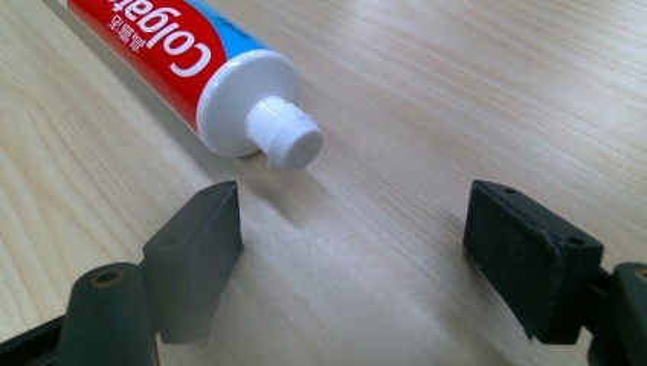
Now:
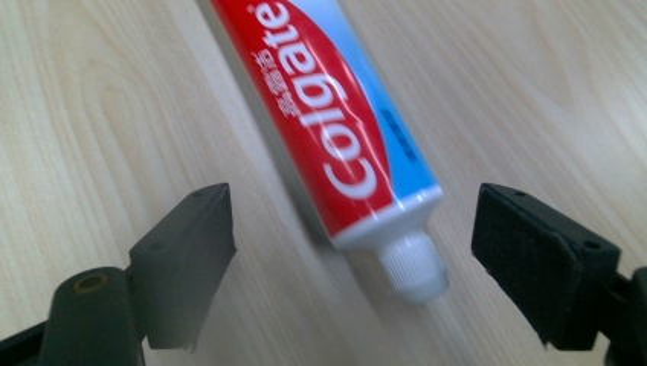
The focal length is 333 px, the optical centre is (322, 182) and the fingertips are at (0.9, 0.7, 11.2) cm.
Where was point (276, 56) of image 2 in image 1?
[123, 14]
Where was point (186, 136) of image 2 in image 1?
[74, 129]
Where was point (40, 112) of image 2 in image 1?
out of view
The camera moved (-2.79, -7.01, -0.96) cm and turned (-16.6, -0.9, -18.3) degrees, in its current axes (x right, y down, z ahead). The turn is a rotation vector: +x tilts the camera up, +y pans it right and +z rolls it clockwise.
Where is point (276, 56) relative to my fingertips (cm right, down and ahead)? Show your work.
Match in image 1: (123, 14)
Lens distortion: small
Corrected for the turn = (123, 14) rotated by (16.6, 0.9, 18.3) degrees = (175, -203)
Parallax in y = -203 - 56 = -259 px
Pixels from centre = -203 - 182 = -385 px
Depth = (focal length × move down - pixels from centre × move ahead) / parallax = (333 × (-7.01) - (-385) × (-0.96)) / (-259) = (-2334.33 - 369.6) / (-259) = -2703.93 / (-259) = 10.4 cm
Right of the camera = (x - centre x) × depth / focal length = (276 - 322) × 10.4 / 333 = -1.4 cm
Down from the camera = (y - centre y) × depth / focal length = (56 - 182) × 10.4 / 333 = -3.9 cm
Offset = (right, down, depth) - fingertips = (-1.4, -3.9, 10.4) - (0.9, 0.7, 11.2) = (-2.3, -4.6, -0.8) cm
Would the fingertips close on that exact spot? no
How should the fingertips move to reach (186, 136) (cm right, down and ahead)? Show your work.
Match in image 1: (74, 129)
Lens distortion: small
Corrected for the turn = (74, 129) rotated by (16.6, 0.9, 18.3) degrees = (99, -63)
Parallax in y = -63 - 136 = -199 px
Pixels from centre = -63 - 182 = -245 px
Depth = (focal length × move down - pixels from centre × move ahead) / parallax = (333 × (-7.01) - (-245) × (-0.96)) / (-199) = (-2334.33 - 235.2) / (-199) = -2569.53 / (-199) = 12.9 cm
Right of the camera = (x - centre x) × depth / focal length = (186 - 322) × 12.9 / 333 = -5.3 cm
Down from the camera = (y - centre y) × depth / focal length = (136 - 182) × 12.9 / 333 = -1.8 cm
Offset = (right, down, depth) - fingertips = (-5.3, -1.8, 12.9) - (0.9, 0.7, 11.2) = (-6.2, -2.5, 1.7) cm
Would the fingertips close on that exact spot? no
